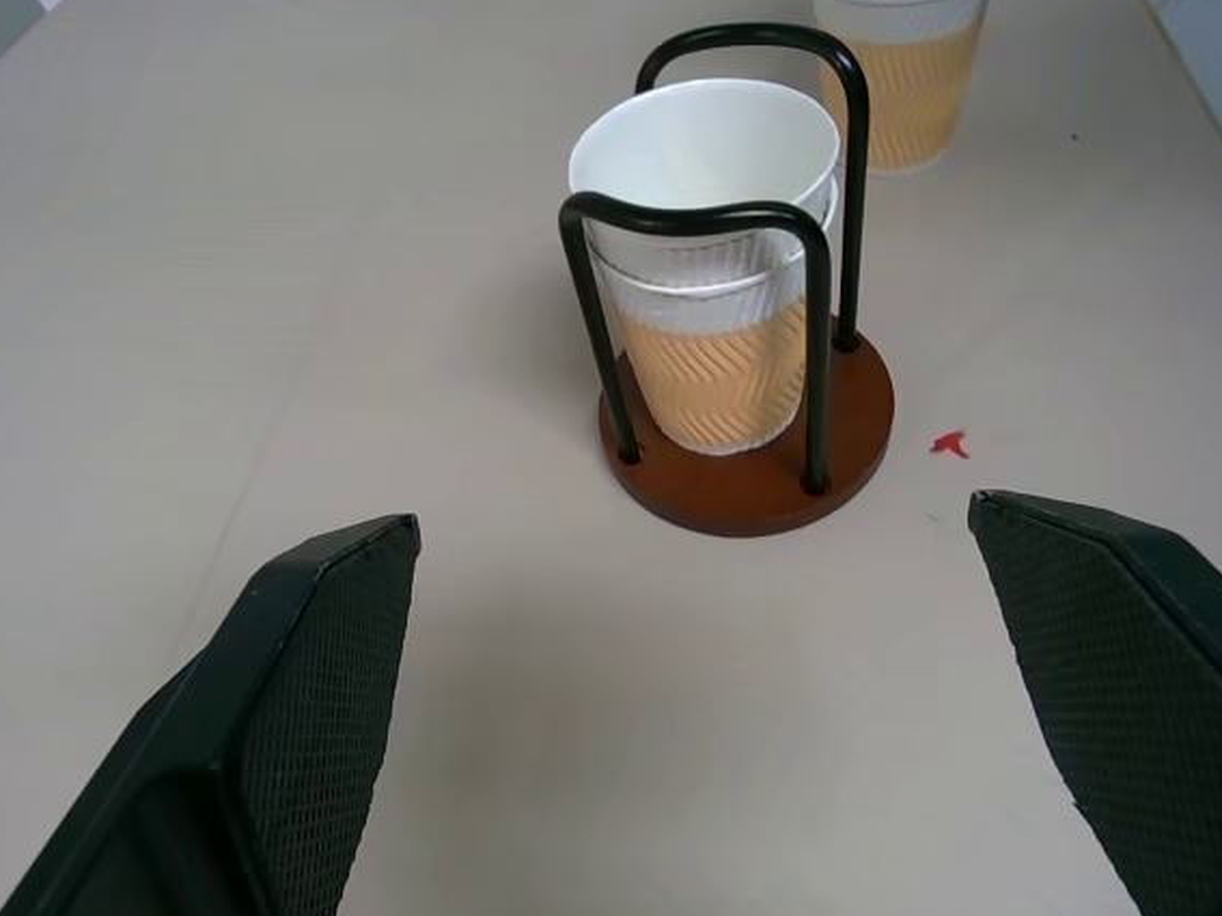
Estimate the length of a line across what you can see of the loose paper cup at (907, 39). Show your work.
Real size ≈ 6.4 cm
Edges: (816, 15), (974, 57)
Size in pixels = √((974 − 816)² + (57 − 15)²) = 163 px
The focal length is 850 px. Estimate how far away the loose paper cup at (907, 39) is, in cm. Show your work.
Distance = focal length × real size ÷ size in pixels = 850 × 6.4 ÷ 163 = 33.4 cm
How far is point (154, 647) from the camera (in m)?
0.29
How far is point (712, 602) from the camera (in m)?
0.27
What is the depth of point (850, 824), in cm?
22.5
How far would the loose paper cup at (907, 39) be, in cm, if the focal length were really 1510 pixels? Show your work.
Distance = focal length × real size ÷ size in pixels = 1510 × 6.4 ÷ 163 = 59.3 cm
